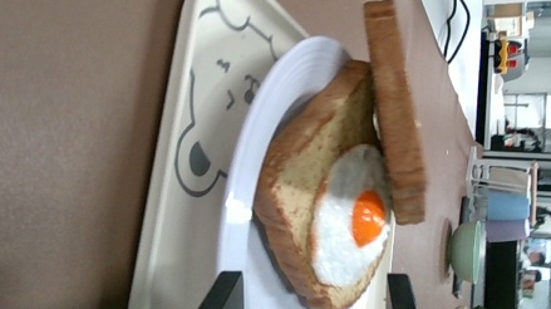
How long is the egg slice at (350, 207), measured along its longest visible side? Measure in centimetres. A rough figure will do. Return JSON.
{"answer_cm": 9}
